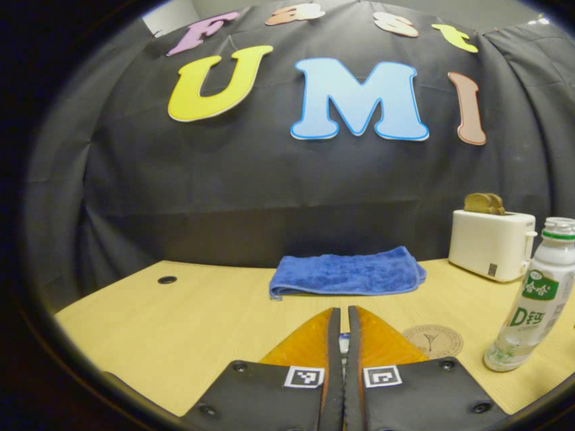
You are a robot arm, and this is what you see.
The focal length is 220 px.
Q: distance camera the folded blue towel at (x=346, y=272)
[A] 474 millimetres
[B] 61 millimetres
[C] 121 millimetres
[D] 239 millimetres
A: A
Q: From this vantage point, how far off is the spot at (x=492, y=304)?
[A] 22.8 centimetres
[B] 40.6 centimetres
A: A
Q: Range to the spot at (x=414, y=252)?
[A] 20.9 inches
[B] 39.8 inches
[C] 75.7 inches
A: A
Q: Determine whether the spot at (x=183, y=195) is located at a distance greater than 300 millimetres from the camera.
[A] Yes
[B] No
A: A
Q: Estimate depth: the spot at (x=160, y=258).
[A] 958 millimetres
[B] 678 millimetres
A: B
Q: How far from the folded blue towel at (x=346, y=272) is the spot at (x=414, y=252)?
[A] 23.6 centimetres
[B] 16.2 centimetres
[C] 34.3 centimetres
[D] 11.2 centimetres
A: A
